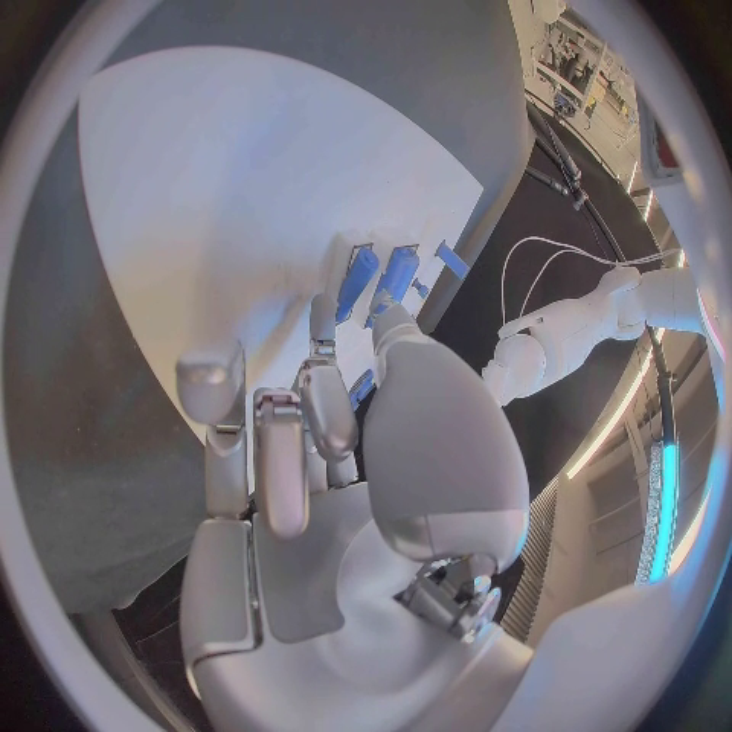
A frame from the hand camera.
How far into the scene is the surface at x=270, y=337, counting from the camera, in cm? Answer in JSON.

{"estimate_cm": 12.3}

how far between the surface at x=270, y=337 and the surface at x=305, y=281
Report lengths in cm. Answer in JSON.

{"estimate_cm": 3.6}

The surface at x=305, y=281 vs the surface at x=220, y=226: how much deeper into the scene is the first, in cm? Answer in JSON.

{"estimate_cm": 5.5}

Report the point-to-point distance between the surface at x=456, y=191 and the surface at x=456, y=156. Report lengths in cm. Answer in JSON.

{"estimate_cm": 4.5}

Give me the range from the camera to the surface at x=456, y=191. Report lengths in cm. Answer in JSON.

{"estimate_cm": 18.1}

